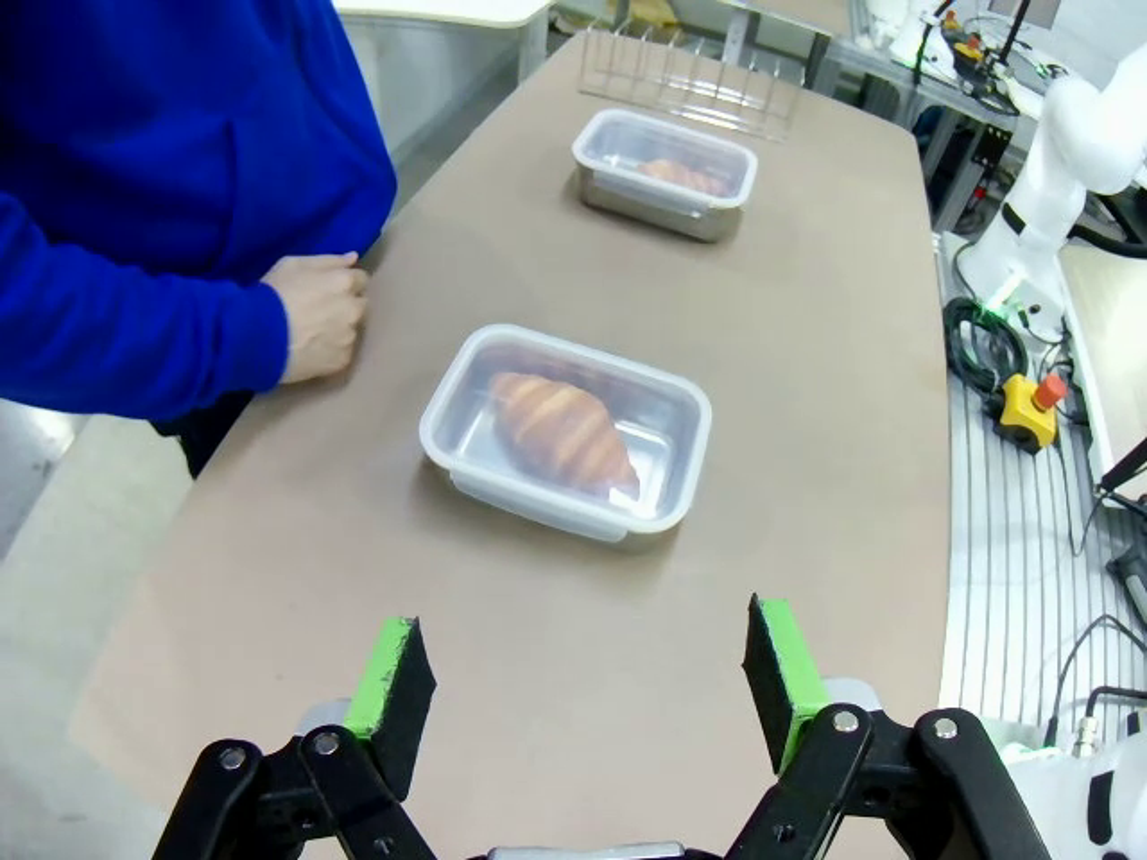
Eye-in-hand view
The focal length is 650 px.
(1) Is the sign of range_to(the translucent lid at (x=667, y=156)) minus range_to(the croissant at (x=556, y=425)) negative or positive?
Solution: positive
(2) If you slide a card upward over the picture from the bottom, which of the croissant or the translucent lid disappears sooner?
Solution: the croissant
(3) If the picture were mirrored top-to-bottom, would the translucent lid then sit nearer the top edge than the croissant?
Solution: no
